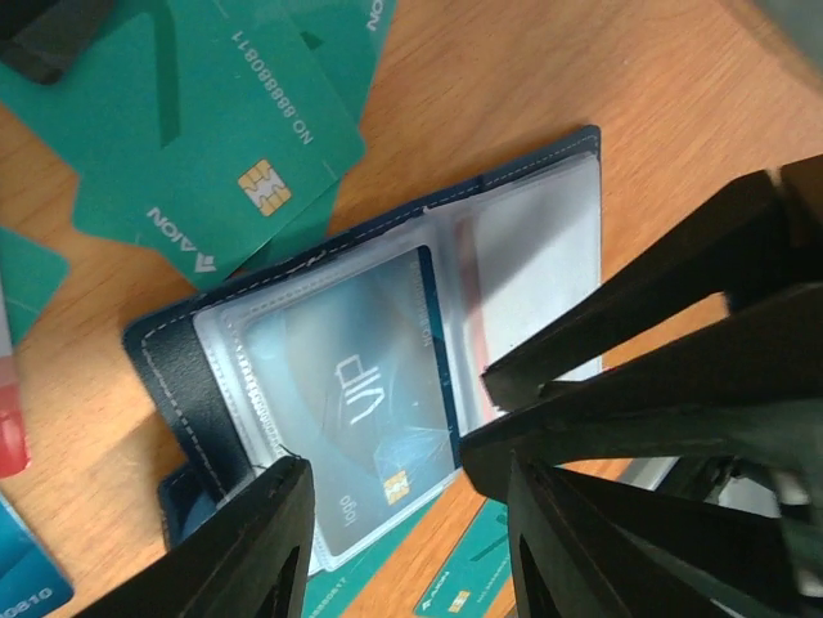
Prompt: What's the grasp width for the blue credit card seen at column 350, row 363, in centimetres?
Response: 5.4 cm

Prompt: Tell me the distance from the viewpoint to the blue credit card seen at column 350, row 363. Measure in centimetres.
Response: 13.6 cm

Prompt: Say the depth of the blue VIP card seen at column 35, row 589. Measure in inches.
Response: 4.5 in

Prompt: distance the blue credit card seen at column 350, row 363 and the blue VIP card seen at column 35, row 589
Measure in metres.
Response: 0.088 m

